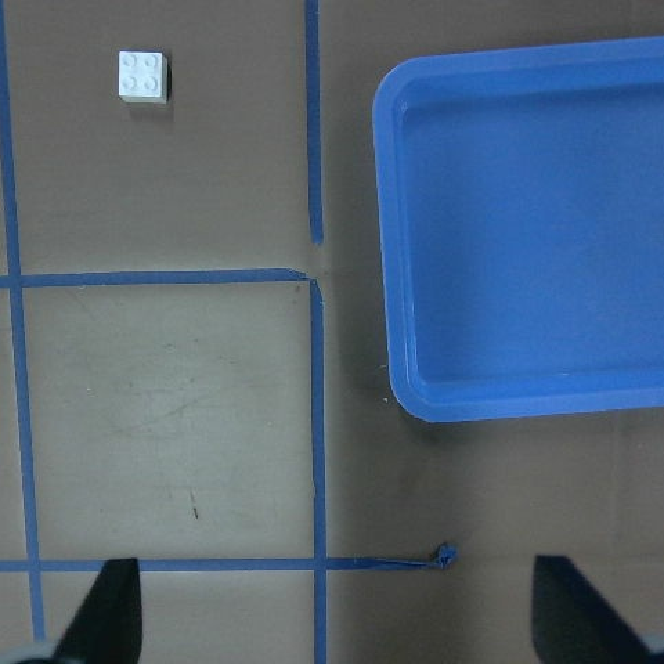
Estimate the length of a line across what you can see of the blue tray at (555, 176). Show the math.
Actual size ≈ 26.2 cm
Opposite edges: (549, 48), (573, 411)
Size in pixels = √((573 − 549)² + (411 − 48)²) = 364 px
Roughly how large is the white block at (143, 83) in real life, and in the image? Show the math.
Actual size ≈ 3.6 cm
Opposite edges: (143, 51), (143, 101)
Size in pixels = 101 − 51 = 50 px
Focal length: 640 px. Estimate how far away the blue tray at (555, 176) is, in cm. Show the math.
Distance = focal length × actual size / size in pixels = 640 × 26.2 / 364 = 46.1 cm
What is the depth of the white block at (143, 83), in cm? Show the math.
Distance = focal length × actual size / size in pixels = 640 × 3.6 / 50 = 46.1 cm
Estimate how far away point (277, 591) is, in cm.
53.9
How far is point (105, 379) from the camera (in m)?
0.523
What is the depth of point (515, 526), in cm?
52.5
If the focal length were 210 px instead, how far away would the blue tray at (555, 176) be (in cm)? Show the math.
Distance = focal length × actual size / size in pixels = 210 × 26.2 / 364 = 15.1 cm
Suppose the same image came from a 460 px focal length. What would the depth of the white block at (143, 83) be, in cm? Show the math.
Distance = focal length × actual size / size in pixels = 460 × 3.6 / 50 = 33.1 cm
